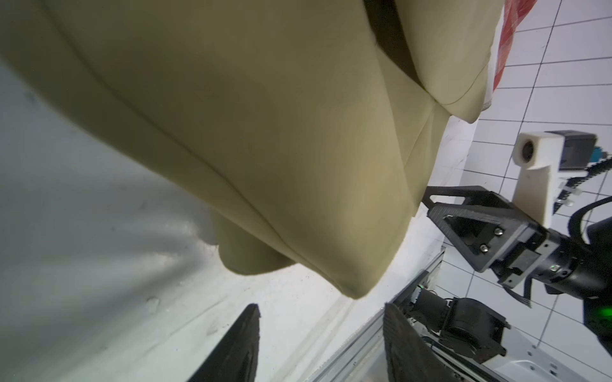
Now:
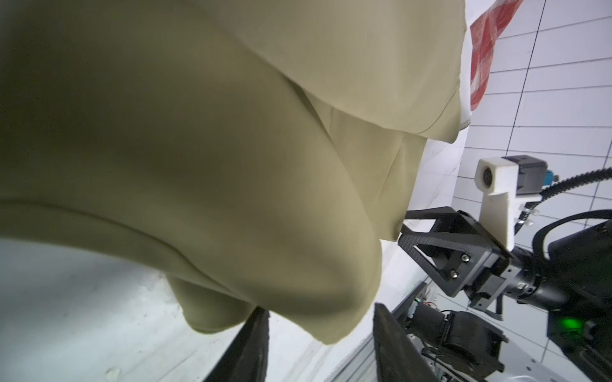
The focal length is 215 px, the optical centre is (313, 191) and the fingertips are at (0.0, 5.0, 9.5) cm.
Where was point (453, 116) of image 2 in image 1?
[478, 93]
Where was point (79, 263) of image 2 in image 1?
[129, 175]
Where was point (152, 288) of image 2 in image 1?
[194, 218]
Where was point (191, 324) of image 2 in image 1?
[226, 264]
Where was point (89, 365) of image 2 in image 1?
[132, 290]
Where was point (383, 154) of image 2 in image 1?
[411, 122]
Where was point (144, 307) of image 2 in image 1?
[186, 237]
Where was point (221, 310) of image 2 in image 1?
[255, 254]
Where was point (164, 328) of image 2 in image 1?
[202, 263]
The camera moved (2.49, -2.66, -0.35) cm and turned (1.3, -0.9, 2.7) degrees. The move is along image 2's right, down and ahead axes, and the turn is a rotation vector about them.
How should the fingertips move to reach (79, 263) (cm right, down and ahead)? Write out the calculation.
Match in image 1: (129, 175)
Lens distortion: small
With the camera's turn undone = (129, 175) rotated by (-1.3, 0.9, -2.7) degrees = (135, 189)
Disparity in y = 189 - 263 = -74 px
Pixels from centre = 189 - 191 = -2 px
Depth = (focal length * move down - pixels from centre * move ahead) / disparity = (215 * (-2.66) - (-2) * (-0.35)) / (-74) = (-571.9 - 0.7) / (-74) = -572.6 / (-74) = 7.7 cm
Right of the camera ~ -8.5 cm
Down from the camera ~ 2.4 cm
Offset = (right, down, depth) - fingertips = (-8.5, 2.4, 7.7) - (0.0, 5.0, 9.5) = (-8.5, -2.6, -1.8) cm
Is that point where the fingertips would close? no
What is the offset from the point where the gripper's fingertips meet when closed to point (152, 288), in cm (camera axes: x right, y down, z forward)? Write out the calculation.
Match in image 1: (194, 218)
Lens distortion: small, but non-square pixels can throw off triangulation
Depth by eye ~ 10.3 cm
Right of the camera ~ -7.8 cm
Down from the camera ~ 4.4 cm
Offset = (right, down, depth) - fingertips = (-7.8, 4.4, 10.3) - (0.0, 5.0, 9.5) = (-7.8, -0.6, 0.8) cm
Is that point where the fingertips would close? no
